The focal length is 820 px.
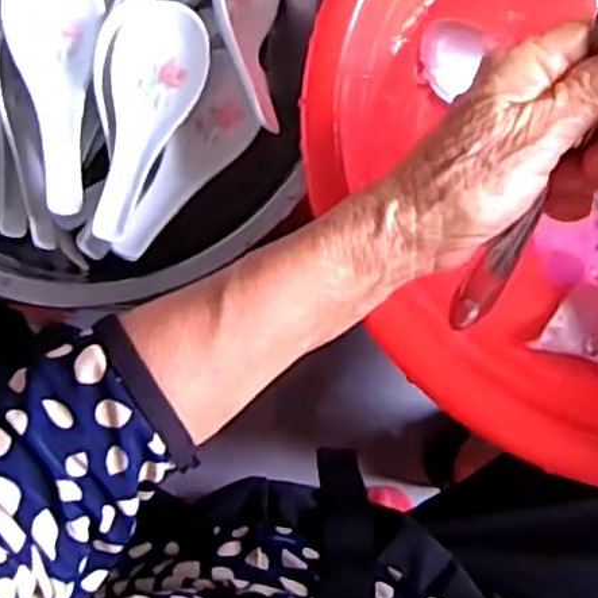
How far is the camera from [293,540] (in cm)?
48.8

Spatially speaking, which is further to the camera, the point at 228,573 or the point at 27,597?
the point at 228,573

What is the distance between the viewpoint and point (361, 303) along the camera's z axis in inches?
12.73

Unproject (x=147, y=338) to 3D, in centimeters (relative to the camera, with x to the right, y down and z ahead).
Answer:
(-5.7, 1.5, 30.4)

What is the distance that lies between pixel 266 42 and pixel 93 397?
0.730 ft

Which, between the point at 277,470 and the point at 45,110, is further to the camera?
the point at 277,470

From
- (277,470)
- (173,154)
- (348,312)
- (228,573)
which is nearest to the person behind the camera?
(348,312)

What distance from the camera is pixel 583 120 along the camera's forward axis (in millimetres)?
296

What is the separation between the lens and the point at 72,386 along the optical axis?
0.993 ft

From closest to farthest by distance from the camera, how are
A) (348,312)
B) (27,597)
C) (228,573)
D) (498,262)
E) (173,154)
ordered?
(27,597)
(348,312)
(498,262)
(173,154)
(228,573)

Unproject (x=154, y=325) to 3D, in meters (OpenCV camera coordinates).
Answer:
(-0.054, 0.010, 0.306)

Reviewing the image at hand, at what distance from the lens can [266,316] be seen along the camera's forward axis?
30.6 cm

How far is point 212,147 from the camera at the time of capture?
16.72 inches

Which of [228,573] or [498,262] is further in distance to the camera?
[228,573]

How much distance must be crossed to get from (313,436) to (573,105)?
2.152ft

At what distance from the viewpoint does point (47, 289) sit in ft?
1.28

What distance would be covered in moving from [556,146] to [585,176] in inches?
0.93

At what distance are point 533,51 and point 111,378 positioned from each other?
0.641 feet

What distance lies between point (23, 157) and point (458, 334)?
231mm

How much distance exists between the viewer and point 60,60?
0.40 meters

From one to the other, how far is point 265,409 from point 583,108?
0.66 m

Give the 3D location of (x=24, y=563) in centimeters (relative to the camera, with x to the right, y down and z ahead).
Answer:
(-9.7, 9.4, 28.8)

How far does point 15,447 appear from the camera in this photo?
0.29 meters
